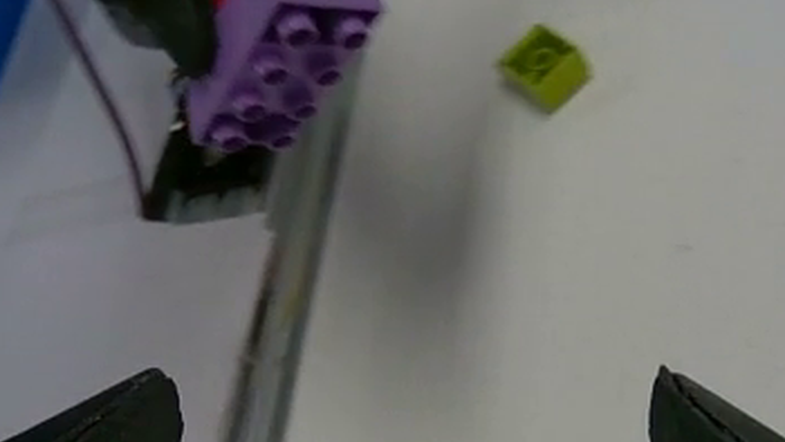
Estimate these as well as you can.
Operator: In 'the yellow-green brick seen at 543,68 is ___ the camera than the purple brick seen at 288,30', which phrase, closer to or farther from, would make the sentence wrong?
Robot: closer to
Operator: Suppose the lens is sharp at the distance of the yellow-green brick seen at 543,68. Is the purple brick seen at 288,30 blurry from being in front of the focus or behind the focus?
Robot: in front of the focus
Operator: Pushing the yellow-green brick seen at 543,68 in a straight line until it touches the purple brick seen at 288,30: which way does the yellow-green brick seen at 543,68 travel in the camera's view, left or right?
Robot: left
